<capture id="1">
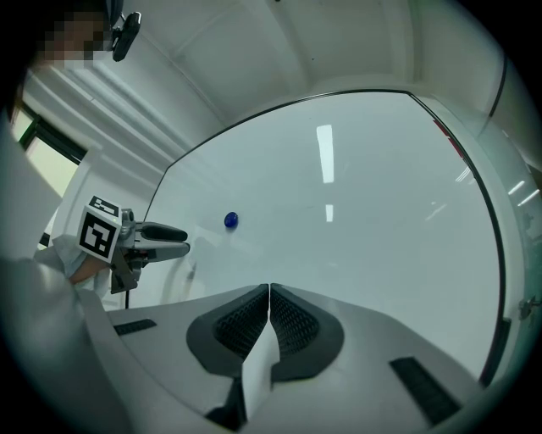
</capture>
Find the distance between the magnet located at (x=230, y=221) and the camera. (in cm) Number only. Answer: 22.4
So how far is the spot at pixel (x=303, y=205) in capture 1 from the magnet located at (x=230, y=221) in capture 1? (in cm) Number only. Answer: 12.8
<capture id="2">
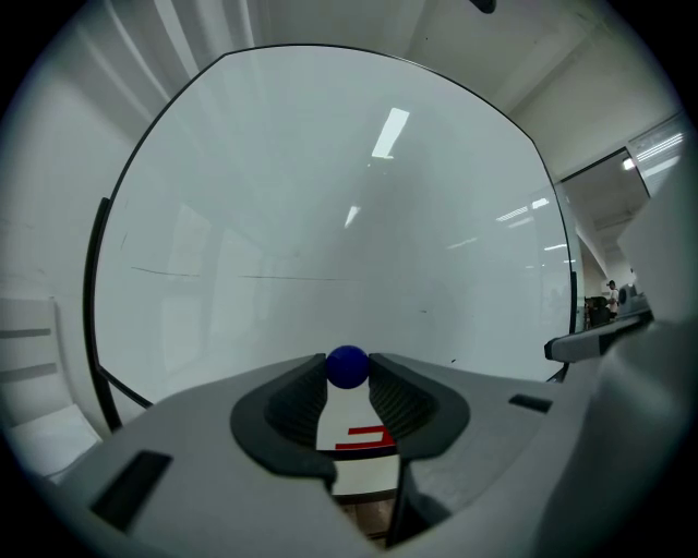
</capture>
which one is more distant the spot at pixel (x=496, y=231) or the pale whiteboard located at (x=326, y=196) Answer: spot at pixel (x=496, y=231)
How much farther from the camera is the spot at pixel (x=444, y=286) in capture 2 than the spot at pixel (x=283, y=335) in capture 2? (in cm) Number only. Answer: 2.9
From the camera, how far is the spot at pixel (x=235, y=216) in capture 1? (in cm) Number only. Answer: 22.6
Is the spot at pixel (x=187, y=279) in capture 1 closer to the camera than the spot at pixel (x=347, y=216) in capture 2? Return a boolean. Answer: False
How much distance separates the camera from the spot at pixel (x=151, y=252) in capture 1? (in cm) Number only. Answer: 15.7
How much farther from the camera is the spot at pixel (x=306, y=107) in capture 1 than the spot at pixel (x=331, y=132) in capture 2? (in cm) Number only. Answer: 10.6
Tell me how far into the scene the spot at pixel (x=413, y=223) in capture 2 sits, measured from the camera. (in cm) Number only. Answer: 18.6
